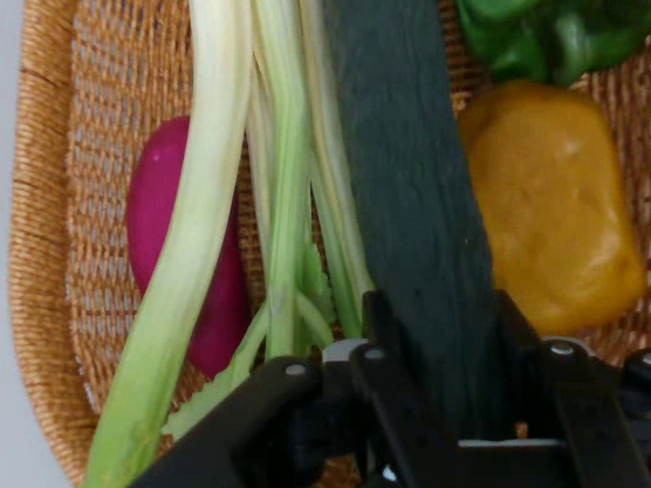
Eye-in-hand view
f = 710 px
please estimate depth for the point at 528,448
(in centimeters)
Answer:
12.0
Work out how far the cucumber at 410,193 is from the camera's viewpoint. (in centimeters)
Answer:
18.0
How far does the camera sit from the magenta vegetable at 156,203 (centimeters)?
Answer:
29.0
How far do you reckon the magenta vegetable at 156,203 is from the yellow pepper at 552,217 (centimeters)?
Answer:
15.5
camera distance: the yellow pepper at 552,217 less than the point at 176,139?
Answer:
Yes.
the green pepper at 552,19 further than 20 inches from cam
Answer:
No.
